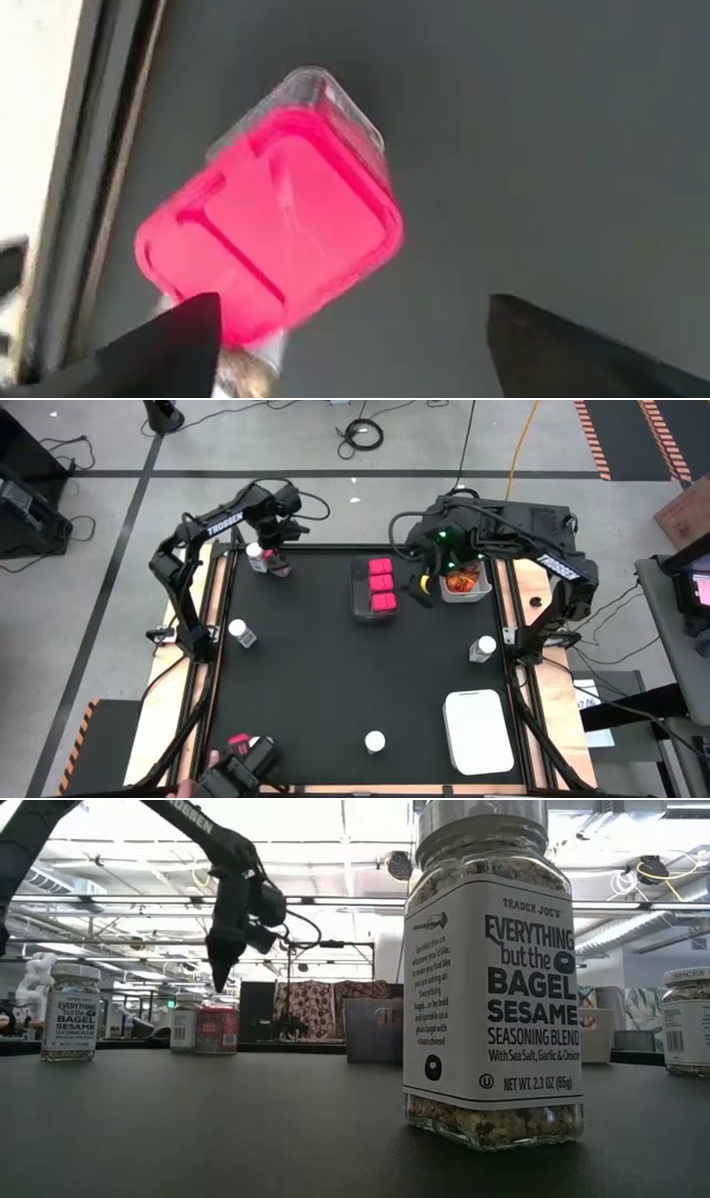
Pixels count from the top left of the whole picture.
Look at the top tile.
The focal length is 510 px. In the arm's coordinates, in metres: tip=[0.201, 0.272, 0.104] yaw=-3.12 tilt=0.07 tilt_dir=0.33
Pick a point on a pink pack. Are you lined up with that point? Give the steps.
Pink pack: at (270, 227)
Going straight down, the gripper lands at: (357, 269)
Error right in the picture ≈ -0.023 m
Error up in the picture ≈ 0.012 m
Picture right, in the arm's axes = (cos(yaw), sin(yaw)) = (cos(-3.12), sin(-3.12)) = (-1.000, -0.022)
Picture up, in the arm's axes = (-sin(yaw), cos(yaw)) = (0.022, -1.000)
Move = error right × picture right + error up × picture up = -0.023 × (-1.000, -0.022) + 0.012 × (0.022, -1.000) = (0.023, -0.011) m
Target = tip + move = (0.201, 0.272) + (0.023, -0.011) = (0.224, 0.261) m
Distance to move = √(0.023² + (-0.011)²) = 0.025 m
Lined up (within 0.02 m)? 0.025 ≥ 0.02, so no
